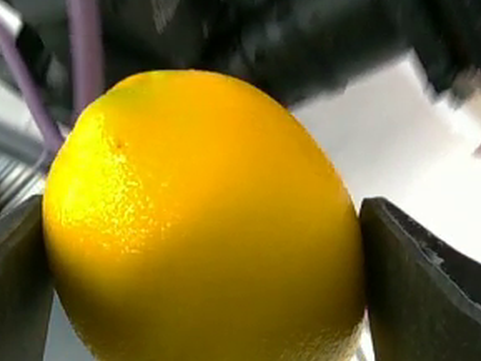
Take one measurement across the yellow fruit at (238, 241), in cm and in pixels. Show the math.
Actual span ≈ 5.8 cm
Endpoints: (48, 251), (359, 235)
Span in the image = √((359 - 48)² + (251 - 235)²) = 311 px
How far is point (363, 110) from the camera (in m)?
0.61
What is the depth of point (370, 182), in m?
0.57
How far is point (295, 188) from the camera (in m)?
0.12
